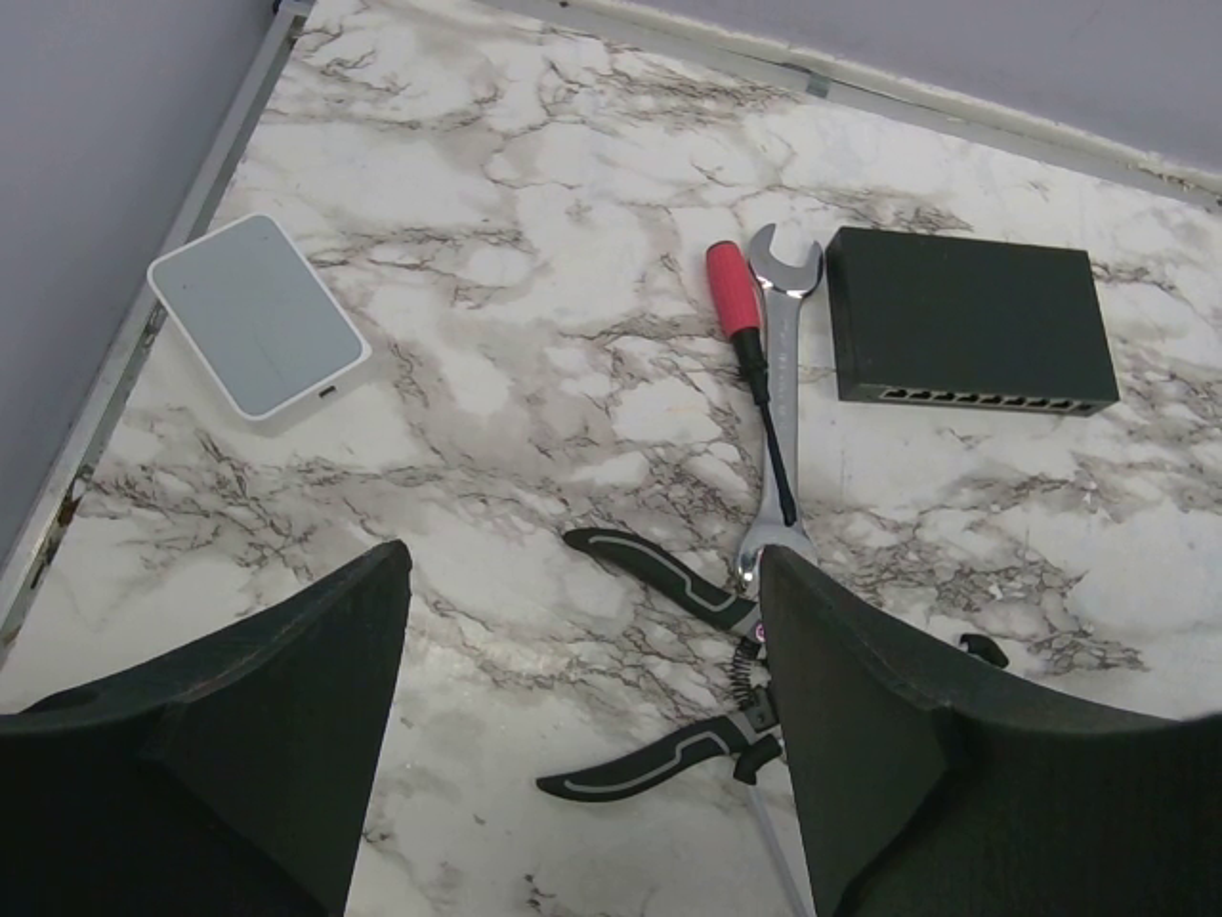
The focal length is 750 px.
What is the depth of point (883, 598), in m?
0.386
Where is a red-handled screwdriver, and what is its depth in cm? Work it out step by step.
Position in the image: (732, 281)
Edges: (722, 241), (787, 524)
Apparent span = sqrt((787 - 722)^2 + (524 - 241)^2) = 290 px
Real span ≈ 16.5 cm
Depth = focal length * real span / apparent span = 750 * 16.5 / 290 = 42.7 cm
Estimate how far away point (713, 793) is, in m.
0.345
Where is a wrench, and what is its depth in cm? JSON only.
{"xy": [787, 285], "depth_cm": 43.3}
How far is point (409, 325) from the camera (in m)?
0.398
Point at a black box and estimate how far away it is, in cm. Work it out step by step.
Position in the image: (965, 323)
Edges: (831, 313), (1103, 330)
Apparent span = sqrt((1103 - 831)^2 + (330 - 313)^2) = 273 px
Real span ≈ 16.1 cm
Depth = focal length * real span / apparent span = 750 * 16.1 / 273 = 44.2 cm
